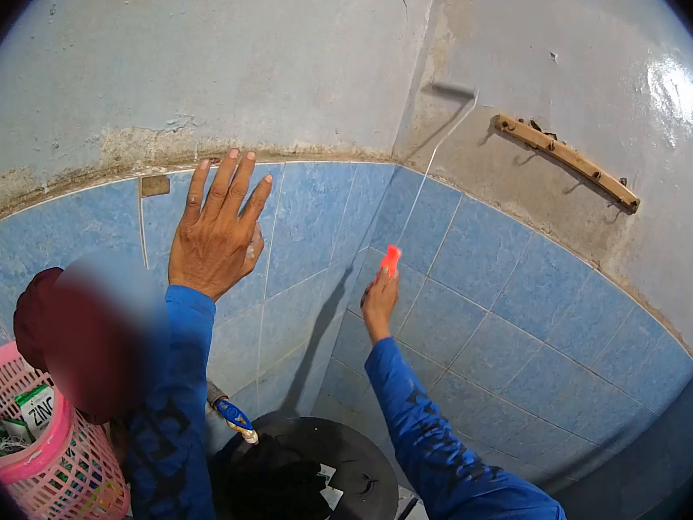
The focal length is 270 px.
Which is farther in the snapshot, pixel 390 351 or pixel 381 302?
pixel 381 302

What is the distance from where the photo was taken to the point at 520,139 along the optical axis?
48.4 centimetres

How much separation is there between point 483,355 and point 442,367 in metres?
0.148

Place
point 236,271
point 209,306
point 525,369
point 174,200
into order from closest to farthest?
1. point 174,200
2. point 209,306
3. point 236,271
4. point 525,369

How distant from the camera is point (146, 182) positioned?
0.189 m

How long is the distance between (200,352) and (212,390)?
0.537ft

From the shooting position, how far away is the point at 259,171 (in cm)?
31.4

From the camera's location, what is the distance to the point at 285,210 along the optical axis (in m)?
0.396

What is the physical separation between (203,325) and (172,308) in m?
0.042

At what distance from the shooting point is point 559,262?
0.503 m

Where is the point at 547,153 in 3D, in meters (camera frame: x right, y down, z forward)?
(0.469, -0.249, 0.455)

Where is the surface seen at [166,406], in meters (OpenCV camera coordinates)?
(-0.158, 0.128, 0.169)

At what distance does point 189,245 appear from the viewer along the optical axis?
0.247m

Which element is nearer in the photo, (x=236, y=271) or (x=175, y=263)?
(x=175, y=263)

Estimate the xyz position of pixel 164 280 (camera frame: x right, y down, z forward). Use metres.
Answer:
(-0.211, 0.023, 0.256)

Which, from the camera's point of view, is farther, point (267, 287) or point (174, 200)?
point (267, 287)

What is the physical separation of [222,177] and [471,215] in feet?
1.823

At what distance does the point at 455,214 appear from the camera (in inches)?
24.41

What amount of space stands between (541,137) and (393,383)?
61.7 cm

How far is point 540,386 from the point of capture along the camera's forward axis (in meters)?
0.581

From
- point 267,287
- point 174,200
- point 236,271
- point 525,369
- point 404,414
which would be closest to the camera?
point 174,200

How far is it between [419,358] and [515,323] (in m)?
0.338

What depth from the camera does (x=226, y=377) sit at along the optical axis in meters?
0.454
